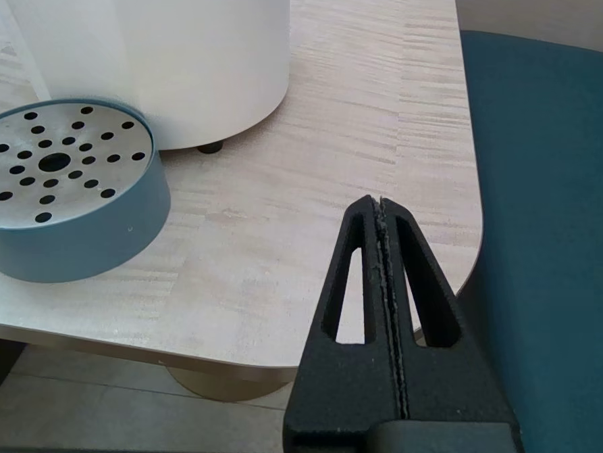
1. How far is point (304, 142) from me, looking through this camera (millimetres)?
About 369 millimetres.
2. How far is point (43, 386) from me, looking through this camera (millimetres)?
About 1015 millimetres.
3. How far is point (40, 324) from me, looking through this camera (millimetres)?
About 256 millimetres.
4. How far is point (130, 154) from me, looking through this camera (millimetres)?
About 280 millimetres.
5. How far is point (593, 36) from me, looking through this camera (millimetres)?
About 1184 millimetres.
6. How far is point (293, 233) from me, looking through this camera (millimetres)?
About 304 millimetres.
